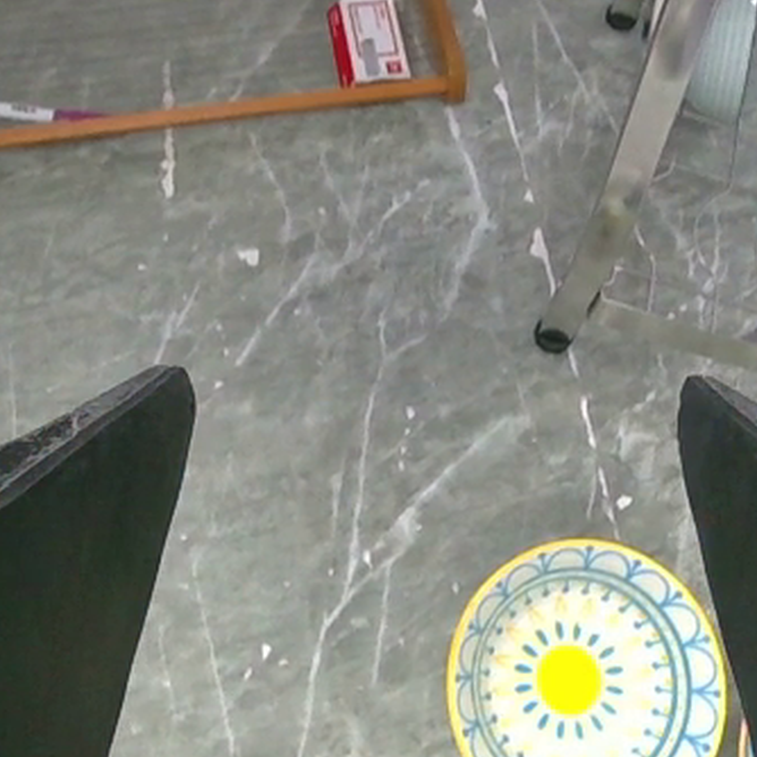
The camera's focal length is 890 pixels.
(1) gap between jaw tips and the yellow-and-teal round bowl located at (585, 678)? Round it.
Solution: 0.34 metres
